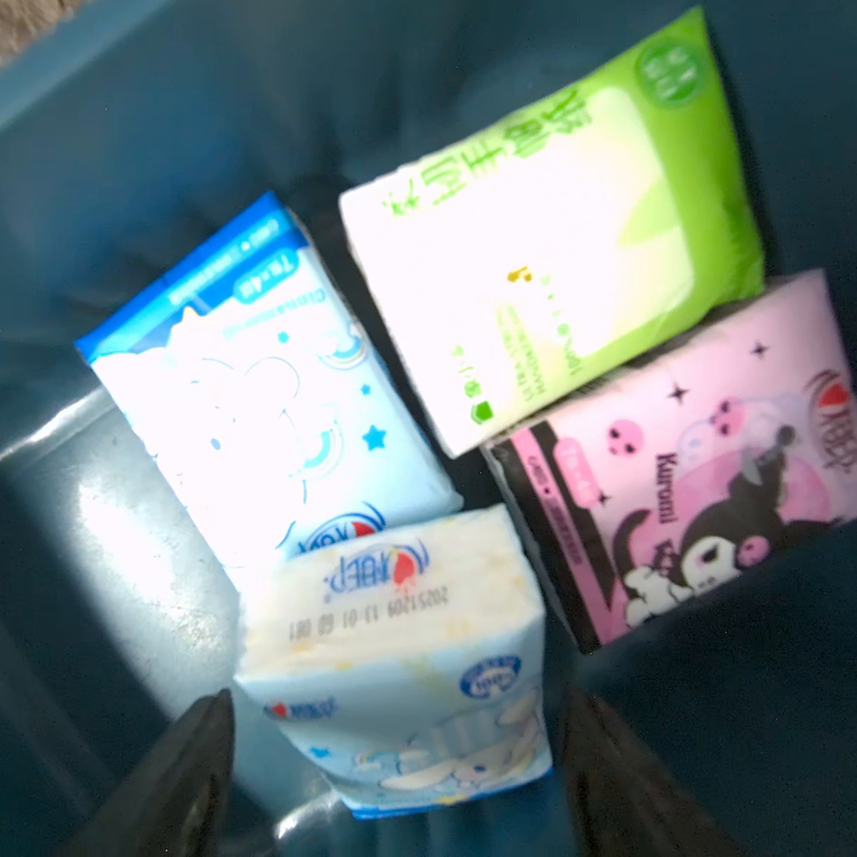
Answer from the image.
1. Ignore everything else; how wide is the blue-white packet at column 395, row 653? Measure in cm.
The blue-white packet at column 395, row 653: about 5.1cm.
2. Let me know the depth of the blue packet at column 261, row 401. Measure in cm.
It's about 10.0cm away.
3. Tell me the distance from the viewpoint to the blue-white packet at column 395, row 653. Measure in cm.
That's 8.0cm.
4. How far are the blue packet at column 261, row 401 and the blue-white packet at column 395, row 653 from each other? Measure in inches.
Just about 2.1in.
